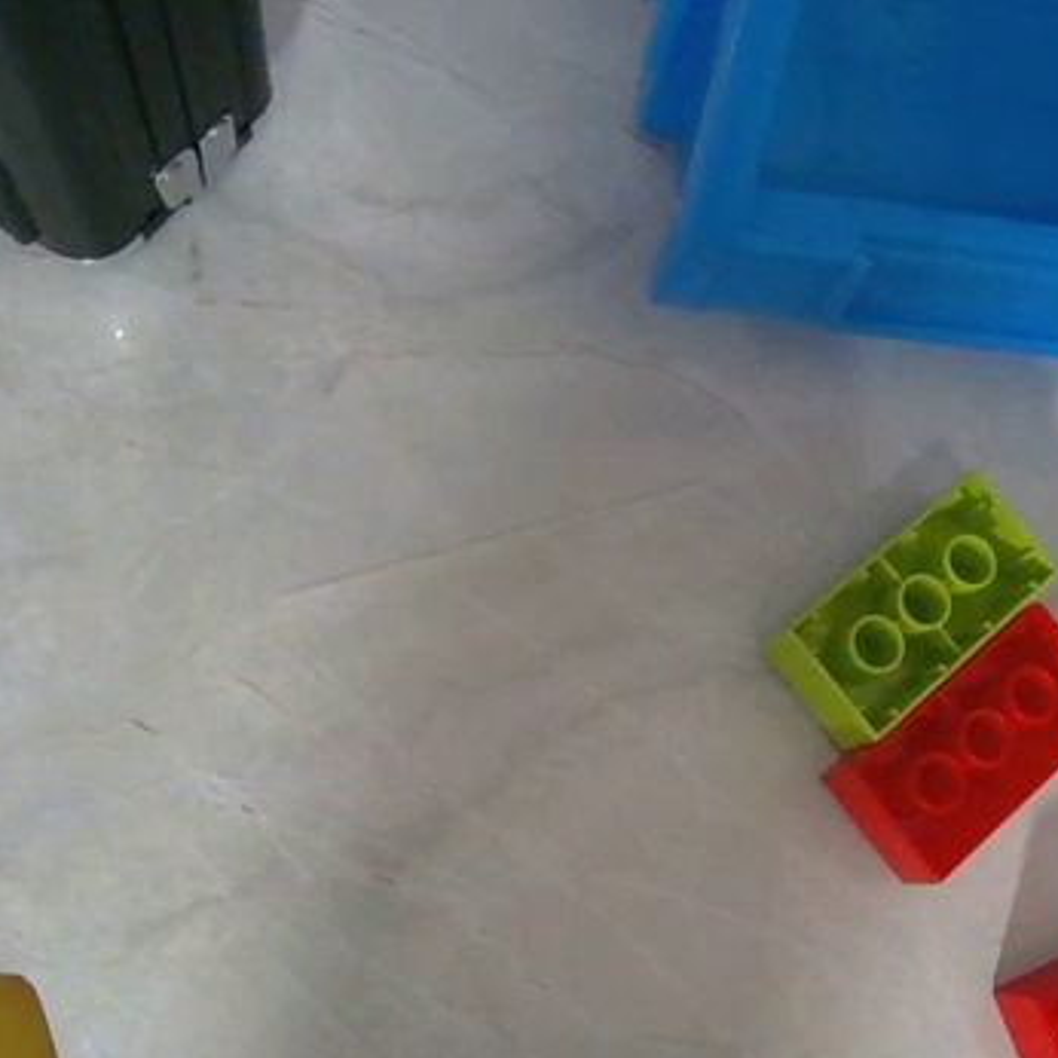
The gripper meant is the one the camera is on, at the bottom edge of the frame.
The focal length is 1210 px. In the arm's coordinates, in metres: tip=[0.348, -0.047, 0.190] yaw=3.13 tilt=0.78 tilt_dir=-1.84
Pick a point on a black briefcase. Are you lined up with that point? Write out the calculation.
Black briefcase: pixel (47, 4)
Spot straight below the gripper: (451, 986)
Gap right in the picture ≈ -0.076 m
Gap up in the picture ≈ 0.147 m
Picture right, in the arm's axes = (cos(yaw), sin(yaw)) = (cos(3.13), sin(3.13)) = (-1.000, 0.012)
Picture up, in the arm's axes = (-sin(yaw), cos(yaw)) = (-0.012, -1.000)
Move = gap right × picture right + gap up × picture up = -0.076 × (-1.000, 0.012) + 0.147 × (-0.012, -1.000) = (0.074, -0.148) m
Goal = tip + move = (0.348, -0.047) + (0.074, -0.148) = (0.422, -0.195) m
Length of the move = √(0.074² + (-0.148)²) = 0.165 m
Lined up (within 0.02 m)? 0.165 ≥ 0.02, so no
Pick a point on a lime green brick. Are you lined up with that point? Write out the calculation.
Lime green brick: pixel (918, 606)
Spot straight below the gripper: (451, 986)
Gap right in the picture ≈ 0.103 m
Gap up in the picture ≈ 0.083 m
Picture right, in the arm's axes = (cos(yaw), sin(yaw)) = (cos(3.13), sin(3.13)) = (-1.000, 0.012)
Picture up, in the arm's axes = (-sin(yaw), cos(yaw)) = (-0.012, -1.000)
Move = gap right × picture right + gap up × picture up = 0.103 × (-1.000, 0.012) + 0.083 × (-0.012, -1.000) = (-0.104, -0.082) m
Goal = tip + move = (0.348, -0.047) + (-0.104, -0.082) = (0.244, -0.129) m
Length of the move = √((-0.104)² + (-0.082)²) = 0.132 m
Lined up (within 0.02 m)? 0.132 ≥ 0.02, so no
